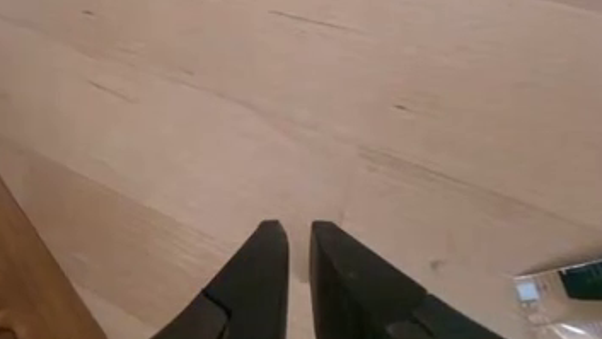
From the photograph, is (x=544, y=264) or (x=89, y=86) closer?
(x=544, y=264)

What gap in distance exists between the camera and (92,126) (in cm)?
19.8

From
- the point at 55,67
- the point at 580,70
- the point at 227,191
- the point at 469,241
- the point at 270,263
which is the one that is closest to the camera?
the point at 270,263

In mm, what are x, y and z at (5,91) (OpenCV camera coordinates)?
(-119, -32, 213)

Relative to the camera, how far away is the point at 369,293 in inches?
3.03

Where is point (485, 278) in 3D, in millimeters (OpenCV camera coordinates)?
(48, 29, 151)

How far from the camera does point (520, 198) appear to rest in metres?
0.14

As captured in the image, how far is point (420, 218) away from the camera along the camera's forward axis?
0.15 meters

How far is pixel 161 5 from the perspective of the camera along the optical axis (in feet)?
0.57

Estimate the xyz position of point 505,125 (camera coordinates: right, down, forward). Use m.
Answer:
(0.050, -0.011, 0.140)

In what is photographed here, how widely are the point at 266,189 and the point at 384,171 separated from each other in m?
0.04

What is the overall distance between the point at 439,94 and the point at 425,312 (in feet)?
0.28

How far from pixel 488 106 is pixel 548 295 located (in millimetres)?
50

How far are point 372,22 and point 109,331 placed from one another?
6.26 inches

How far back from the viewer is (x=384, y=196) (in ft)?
0.52

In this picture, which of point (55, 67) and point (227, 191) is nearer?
point (227, 191)

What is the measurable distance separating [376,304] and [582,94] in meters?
0.09

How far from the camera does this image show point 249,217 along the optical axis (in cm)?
17.6

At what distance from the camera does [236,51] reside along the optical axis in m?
0.17

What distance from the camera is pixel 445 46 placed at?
0.463ft

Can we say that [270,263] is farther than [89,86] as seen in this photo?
No

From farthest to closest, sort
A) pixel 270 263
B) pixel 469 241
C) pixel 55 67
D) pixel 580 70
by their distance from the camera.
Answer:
pixel 55 67 > pixel 469 241 > pixel 580 70 > pixel 270 263

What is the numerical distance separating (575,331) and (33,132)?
19.5cm
